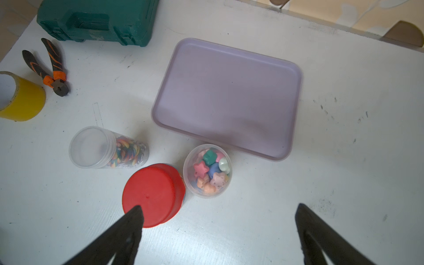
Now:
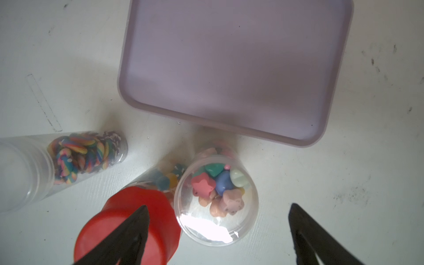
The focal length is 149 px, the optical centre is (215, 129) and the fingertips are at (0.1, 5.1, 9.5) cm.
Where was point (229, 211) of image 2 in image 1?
[216, 185]
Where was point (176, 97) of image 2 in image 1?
[188, 122]
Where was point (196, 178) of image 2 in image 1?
[197, 163]
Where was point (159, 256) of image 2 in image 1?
[172, 196]
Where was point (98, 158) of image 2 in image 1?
[132, 154]
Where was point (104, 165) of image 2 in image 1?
[134, 162]
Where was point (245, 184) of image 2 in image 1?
[227, 169]
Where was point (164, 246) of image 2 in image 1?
[174, 190]
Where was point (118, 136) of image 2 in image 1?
[144, 145]
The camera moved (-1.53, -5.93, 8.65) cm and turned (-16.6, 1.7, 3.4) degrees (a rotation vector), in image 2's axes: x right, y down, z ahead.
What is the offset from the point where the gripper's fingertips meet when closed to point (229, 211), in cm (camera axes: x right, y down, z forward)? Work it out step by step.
Match in image 1: (216, 185)
Lens distortion: small
Corrected for the turn = (216, 185) rotated by (16.6, -1.7, -3.4) degrees = (214, 139)
Shift in y = 139 - 211 = -72 px
Pixels from centre = 139 - 129 = 10 px
Depth = (focal length * move down - pixels from centre * move ahead) / shift = (149 * (-5.93) - 10 * 8.65) / (-72) = (-883.57 - 86.5) / (-72) = -970.07 / (-72) = 13.5 cm
Right of the camera: about 1.3 cm
Down from the camera: about 6.9 cm
Offset = (right, down, depth) - fingertips = (1.3, 6.9, 13.5) - (0.1, 5.1, 9.5) = (1.2, 1.8, 4.0) cm
Between the fingers? no
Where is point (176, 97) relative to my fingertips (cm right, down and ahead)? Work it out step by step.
Match in image 1: (188, 122)
Lens distortion: small, but non-square pixels can throw off triangulation
Depth by eye: about 22.2 cm
Right of the camera: about -5.8 cm
Down from the camera: about -4.5 cm
Offset = (right, down, depth) - fingertips = (-5.8, -4.5, 22.2) - (0.1, 5.1, 9.5) = (-5.9, -9.6, 12.7) cm
Between the fingers? no
